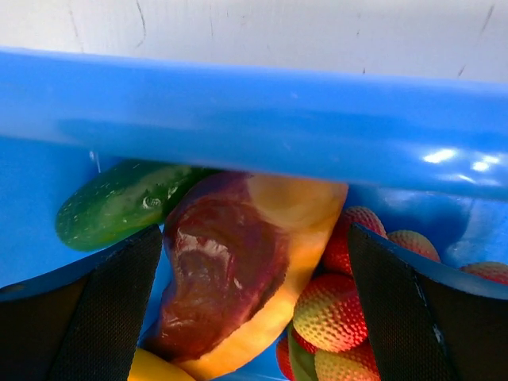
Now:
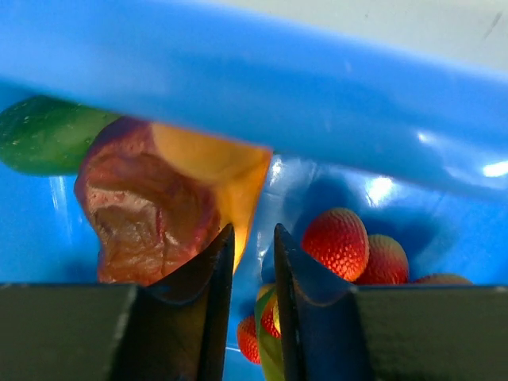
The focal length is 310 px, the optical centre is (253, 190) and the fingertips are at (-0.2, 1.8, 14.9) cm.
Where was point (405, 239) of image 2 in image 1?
[431, 231]
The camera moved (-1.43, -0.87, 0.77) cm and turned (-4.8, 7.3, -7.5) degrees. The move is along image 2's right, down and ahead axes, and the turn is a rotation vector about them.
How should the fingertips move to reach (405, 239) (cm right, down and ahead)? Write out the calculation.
In image 1: (431, 231)
Lens distortion: small
Corrected for the turn = (431, 231) rotated by (4.8, -7.3, 7.5) degrees = (376, 222)
Parallax in x = 376 - 405 = -29 px
Pixels from centre = 376 - 253 = 123 px
Depth = (focal length × move right - pixels from centre × move ahead) / parallax = (310 × (-1.43) - 123 × 0.77) / (-29) = (-443.3 - 94.71) / (-29) = -538.01 / (-29) = 18.6 cm
Right of the camera ≈ 9.3 cm
Down from the camera ≈ 3.0 cm
From the fingertips = (right, down, depth) - fingertips = (9.3, 3.0, 18.6) - (-0.2, 1.8, 14.9) = (9.5, 1.2, 3.7) cm
Is that point where the fingertips would close? no
